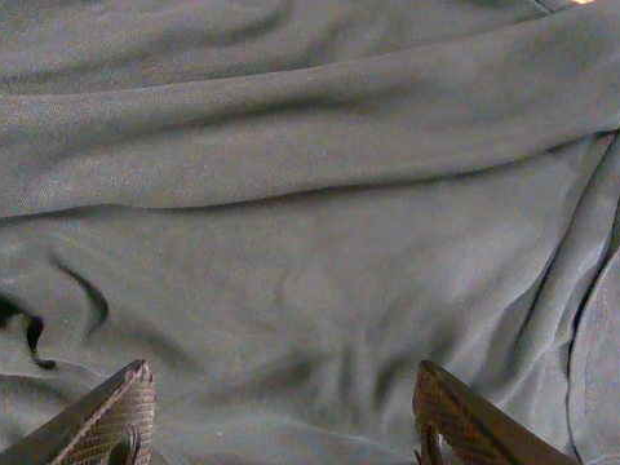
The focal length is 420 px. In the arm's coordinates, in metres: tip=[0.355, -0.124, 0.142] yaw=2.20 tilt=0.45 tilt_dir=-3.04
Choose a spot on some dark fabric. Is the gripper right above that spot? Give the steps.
Dark fabric: pixel (277, 195)
Going straight down, the gripper lands at: (223, 271)
Gap right in the image ≈ 0.031 m
Gap up in the image ≈ 0.044 m
Image right, in the arm's axes = (cos(yaw), sin(yaw)) = (cos(2.20), sin(2.20)) = (-0.589, 0.808)
Image up, in the arm's axes = (-sin(yaw), cos(yaw)) = (-0.808, -0.589)
Move = gap right × image right + gap up × image up = 0.031 × (-0.589, 0.808) + 0.044 × (-0.808, -0.589) = (-0.054, -0.001) m
New position = tip + move = (0.355, -0.124) + (-0.054, -0.001) = (0.301, -0.125) m
Length of the move = √((-0.054)² + (-0.001)²) = 0.054 m
Lined up (within 0.02 m)? 0.054 ≥ 0.02, so no
